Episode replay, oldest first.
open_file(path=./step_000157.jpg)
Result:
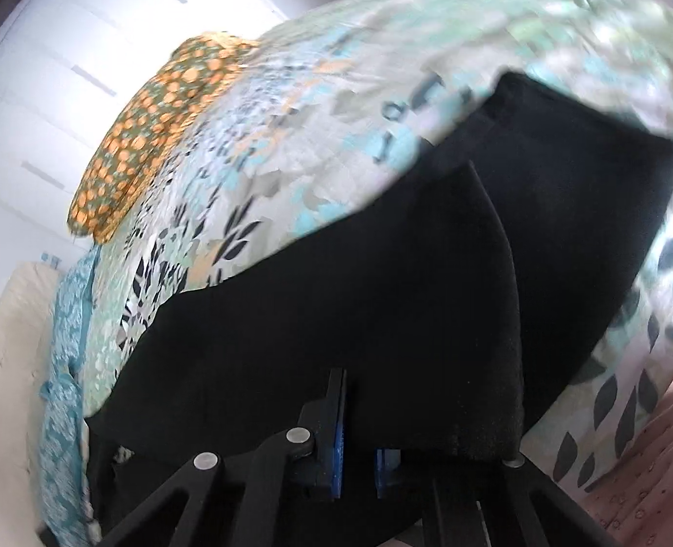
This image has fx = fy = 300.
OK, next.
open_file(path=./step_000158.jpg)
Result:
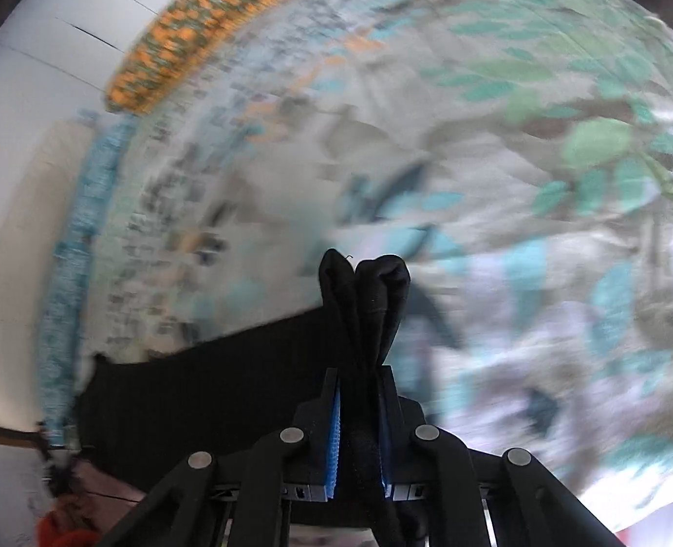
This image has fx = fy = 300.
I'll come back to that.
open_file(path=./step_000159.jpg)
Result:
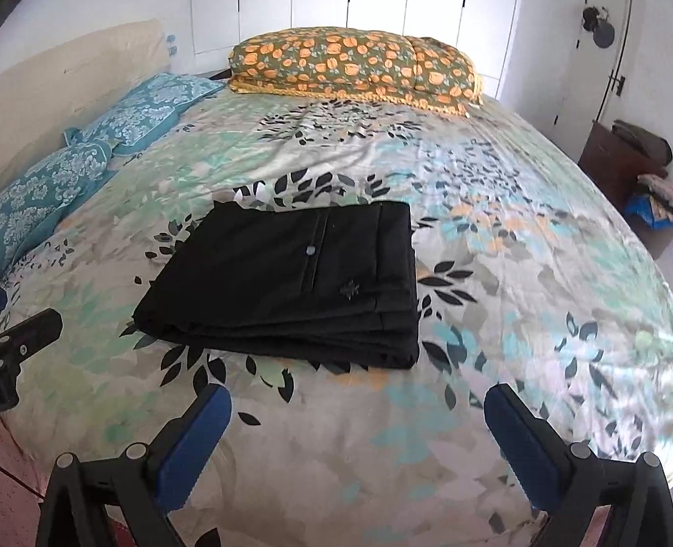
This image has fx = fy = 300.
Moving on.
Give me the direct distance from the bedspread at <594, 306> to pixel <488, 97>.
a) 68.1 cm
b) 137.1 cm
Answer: b
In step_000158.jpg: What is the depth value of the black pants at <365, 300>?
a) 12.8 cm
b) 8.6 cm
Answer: a
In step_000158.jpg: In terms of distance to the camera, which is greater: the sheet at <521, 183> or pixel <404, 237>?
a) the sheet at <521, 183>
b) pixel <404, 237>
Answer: b
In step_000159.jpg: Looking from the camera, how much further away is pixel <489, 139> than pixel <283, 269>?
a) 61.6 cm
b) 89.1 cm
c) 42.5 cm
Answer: c
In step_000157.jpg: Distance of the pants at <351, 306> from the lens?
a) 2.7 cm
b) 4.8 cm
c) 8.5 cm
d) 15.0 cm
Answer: d
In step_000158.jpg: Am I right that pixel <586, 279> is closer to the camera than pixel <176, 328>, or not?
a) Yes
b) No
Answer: a
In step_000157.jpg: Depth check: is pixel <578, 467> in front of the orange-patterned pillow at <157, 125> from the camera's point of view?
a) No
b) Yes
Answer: b
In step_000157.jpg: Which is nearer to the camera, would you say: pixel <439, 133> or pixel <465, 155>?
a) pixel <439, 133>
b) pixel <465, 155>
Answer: b
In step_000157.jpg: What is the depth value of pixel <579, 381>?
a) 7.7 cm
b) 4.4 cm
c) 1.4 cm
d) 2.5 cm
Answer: a
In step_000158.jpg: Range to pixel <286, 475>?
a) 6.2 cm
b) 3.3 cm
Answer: a
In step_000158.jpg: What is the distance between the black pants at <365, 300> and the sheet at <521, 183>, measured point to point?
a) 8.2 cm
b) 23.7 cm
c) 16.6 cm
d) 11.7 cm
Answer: d
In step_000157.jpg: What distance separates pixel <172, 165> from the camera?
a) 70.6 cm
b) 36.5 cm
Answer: a
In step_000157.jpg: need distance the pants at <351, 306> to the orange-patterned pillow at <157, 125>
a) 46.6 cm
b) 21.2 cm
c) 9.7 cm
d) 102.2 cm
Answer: d
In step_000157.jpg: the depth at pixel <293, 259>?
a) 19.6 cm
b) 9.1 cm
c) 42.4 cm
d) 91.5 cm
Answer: a
